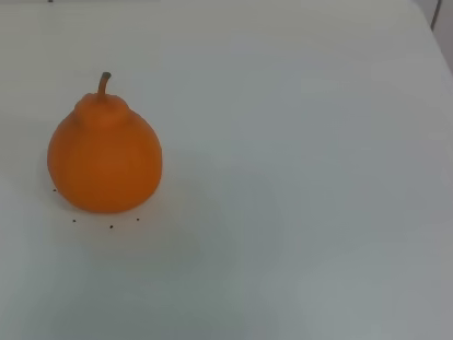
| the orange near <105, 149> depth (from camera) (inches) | 17.5 |
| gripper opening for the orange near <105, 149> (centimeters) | 8.1 |
